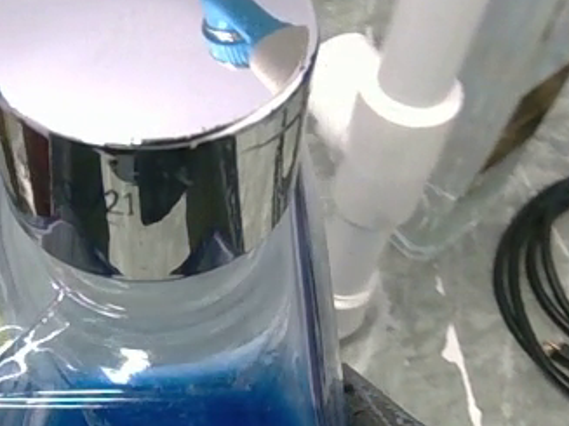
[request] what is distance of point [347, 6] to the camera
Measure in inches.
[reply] 21.1 inches
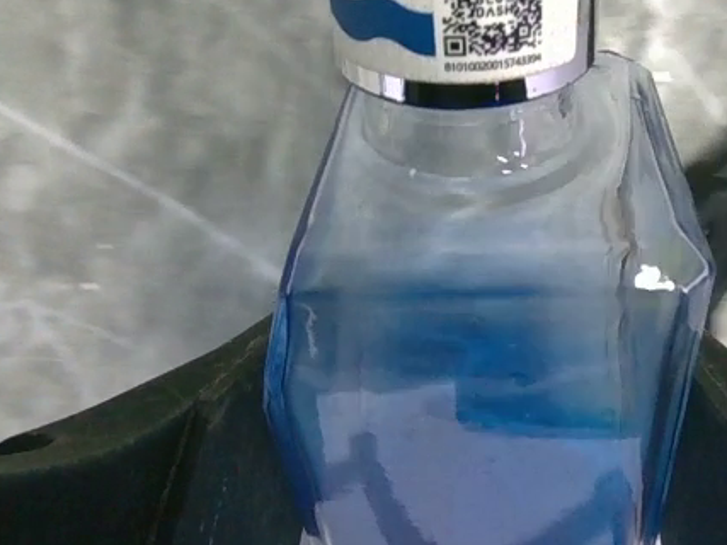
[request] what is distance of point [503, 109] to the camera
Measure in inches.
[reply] 3.5 inches
